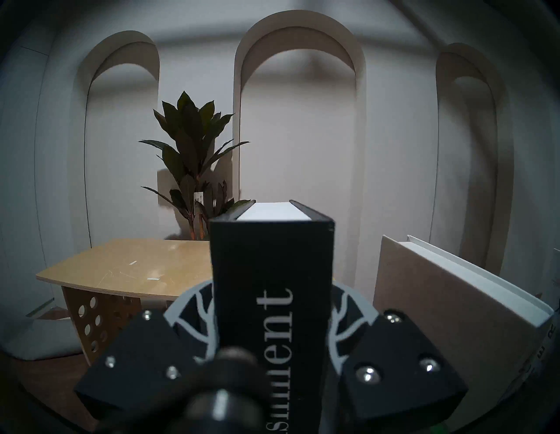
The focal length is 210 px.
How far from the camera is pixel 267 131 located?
56.98 inches

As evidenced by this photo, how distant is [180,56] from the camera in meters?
1.18

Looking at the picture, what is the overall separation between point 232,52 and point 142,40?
0.76m

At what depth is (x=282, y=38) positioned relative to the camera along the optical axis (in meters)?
1.33

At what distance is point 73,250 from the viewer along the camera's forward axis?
1.41m

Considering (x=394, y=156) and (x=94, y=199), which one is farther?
(x=94, y=199)

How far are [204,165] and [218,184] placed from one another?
0.14 metres

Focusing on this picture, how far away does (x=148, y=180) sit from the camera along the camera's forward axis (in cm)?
148.7

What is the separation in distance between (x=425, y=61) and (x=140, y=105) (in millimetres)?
2028

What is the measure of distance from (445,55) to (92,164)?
9.756 feet

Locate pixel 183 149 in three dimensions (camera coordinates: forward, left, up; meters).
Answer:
(1.027, 0.480, 0.343)

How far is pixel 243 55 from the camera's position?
1.30 metres

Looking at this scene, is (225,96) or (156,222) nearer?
(225,96)

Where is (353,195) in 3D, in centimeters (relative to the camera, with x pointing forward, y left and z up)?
(148.0, -52.5, 15.6)

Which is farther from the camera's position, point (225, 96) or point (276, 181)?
point (276, 181)

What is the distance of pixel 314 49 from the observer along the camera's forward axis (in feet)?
4.41

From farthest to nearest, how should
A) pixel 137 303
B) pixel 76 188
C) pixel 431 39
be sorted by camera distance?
pixel 76 188 → pixel 431 39 → pixel 137 303

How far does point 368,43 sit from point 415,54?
1.092 feet

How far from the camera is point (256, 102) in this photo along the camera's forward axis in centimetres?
141.4

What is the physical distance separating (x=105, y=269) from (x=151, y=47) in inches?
63.27

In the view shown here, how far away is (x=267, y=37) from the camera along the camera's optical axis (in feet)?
4.36

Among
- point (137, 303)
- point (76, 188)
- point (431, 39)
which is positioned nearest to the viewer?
point (137, 303)

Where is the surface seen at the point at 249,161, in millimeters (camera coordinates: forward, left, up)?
(1485, 210, 401)
